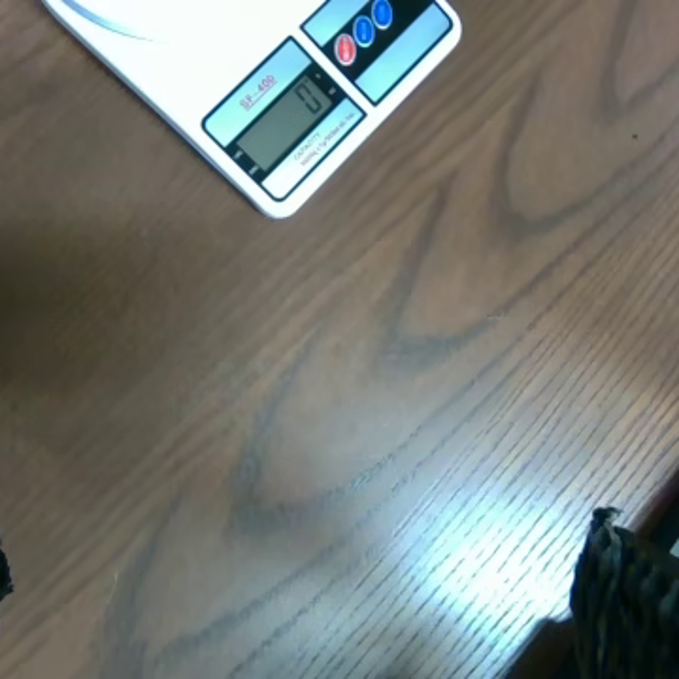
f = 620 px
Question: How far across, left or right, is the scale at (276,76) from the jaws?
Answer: 10 mm left

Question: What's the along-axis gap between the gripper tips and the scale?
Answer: 261 mm

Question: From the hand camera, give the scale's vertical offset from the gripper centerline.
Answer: 56 mm up

